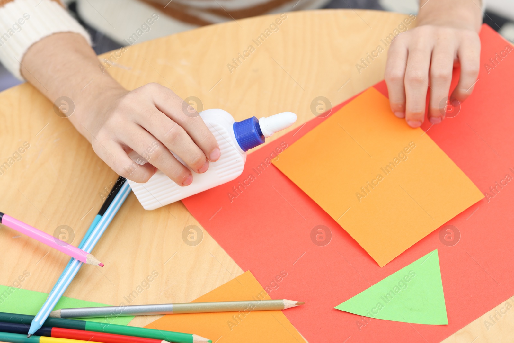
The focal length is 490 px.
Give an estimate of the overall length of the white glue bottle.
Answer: 130mm.
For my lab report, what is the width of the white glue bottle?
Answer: 54mm.
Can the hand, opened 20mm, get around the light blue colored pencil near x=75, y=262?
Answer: Yes.
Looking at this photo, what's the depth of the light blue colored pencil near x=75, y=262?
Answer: 349mm.
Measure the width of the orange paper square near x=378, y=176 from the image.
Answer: 133mm.
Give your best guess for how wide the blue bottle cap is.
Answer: 20mm.
